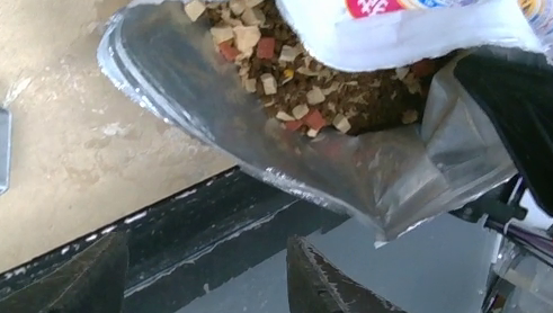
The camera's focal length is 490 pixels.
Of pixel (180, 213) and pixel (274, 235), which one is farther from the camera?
pixel (274, 235)
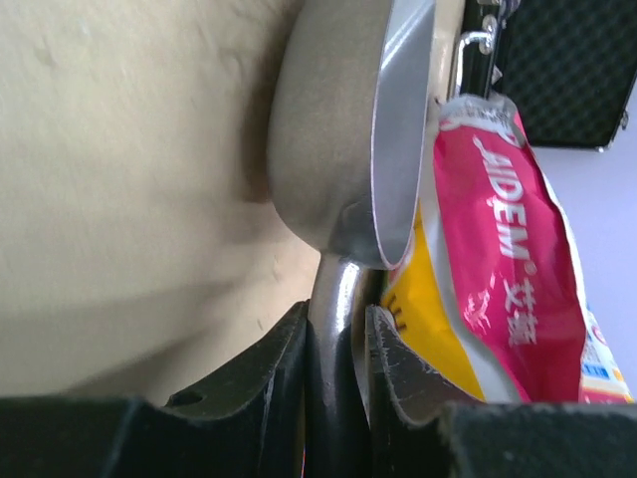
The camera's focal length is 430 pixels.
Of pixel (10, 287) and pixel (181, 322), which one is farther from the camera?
pixel (181, 322)
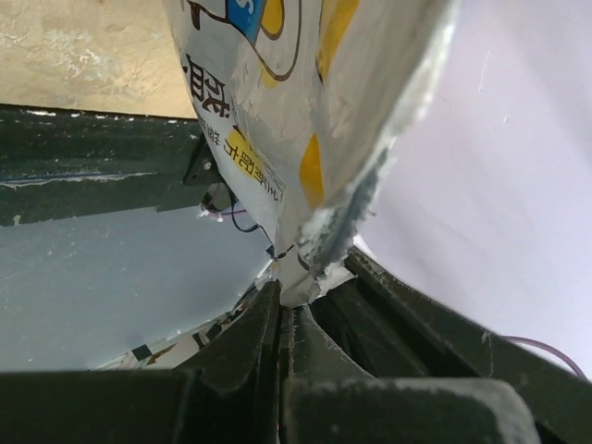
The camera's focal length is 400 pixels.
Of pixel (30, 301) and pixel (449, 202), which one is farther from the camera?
pixel (449, 202)
